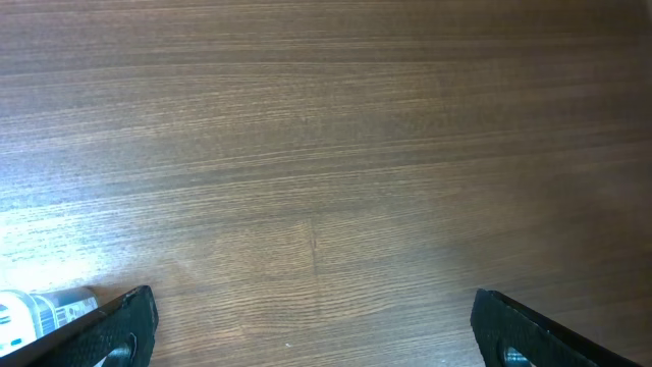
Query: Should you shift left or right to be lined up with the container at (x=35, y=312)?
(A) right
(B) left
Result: (B)
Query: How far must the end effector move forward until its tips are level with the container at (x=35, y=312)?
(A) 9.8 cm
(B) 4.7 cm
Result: (A)
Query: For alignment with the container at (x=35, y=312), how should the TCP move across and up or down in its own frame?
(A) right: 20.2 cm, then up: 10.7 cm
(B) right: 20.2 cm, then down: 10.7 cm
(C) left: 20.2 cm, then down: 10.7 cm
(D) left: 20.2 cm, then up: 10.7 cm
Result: (C)
